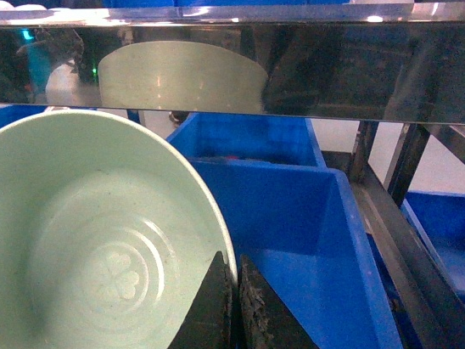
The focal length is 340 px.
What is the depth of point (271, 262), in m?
0.59
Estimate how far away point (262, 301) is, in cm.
7.7
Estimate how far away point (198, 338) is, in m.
0.07
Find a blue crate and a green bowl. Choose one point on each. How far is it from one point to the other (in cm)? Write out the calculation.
Blue crate: pixel (284, 140), depth ≈ 95.8 cm
Green bowl: pixel (73, 233), depth ≈ 14.8 cm
Gap in the image plane ≈ 32.6 cm
Depth gap = 95.8 − 14.8 = 81.0 cm
Distance = √(gap in the image plane² + depth gap²) = √(32.6² + 81.0²) = 87.3 cm
